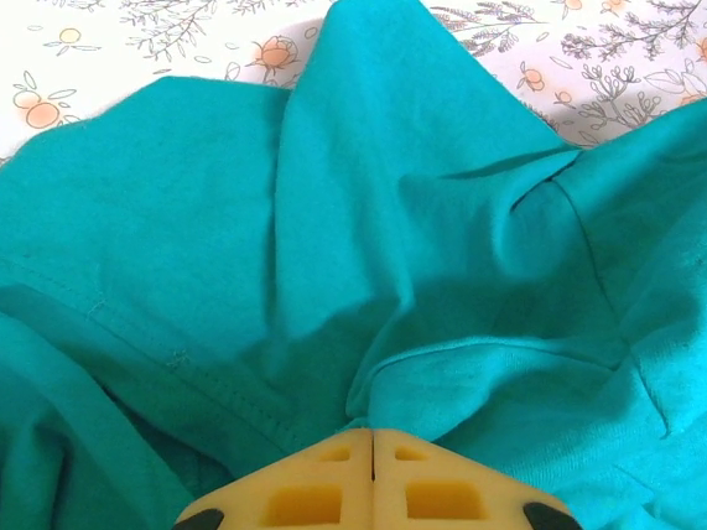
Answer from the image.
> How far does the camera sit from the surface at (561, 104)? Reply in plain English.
Its depth is about 9.9 inches.
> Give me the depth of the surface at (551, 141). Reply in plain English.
The surface at (551, 141) sits about 7.4 inches away.
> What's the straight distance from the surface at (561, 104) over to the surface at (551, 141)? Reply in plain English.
roughly 3.2 inches
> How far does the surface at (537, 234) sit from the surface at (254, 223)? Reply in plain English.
Best guess: 3.9 inches.
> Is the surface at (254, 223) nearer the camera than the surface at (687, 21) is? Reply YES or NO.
YES
